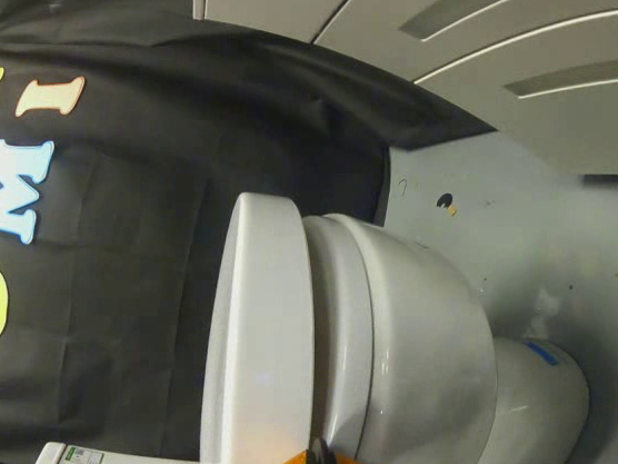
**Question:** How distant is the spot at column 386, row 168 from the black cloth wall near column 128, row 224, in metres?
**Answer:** Around 0.78 metres.

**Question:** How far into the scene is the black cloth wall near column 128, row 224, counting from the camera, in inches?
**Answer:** That's 38 inches.

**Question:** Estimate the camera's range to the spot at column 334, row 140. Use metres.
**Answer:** Approximately 1.09 metres.

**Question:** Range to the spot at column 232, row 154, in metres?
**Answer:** That's 1.03 metres.

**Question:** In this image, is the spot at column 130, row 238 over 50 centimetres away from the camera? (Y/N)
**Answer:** Y.

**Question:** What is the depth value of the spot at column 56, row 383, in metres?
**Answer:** Depth: 0.85 metres.

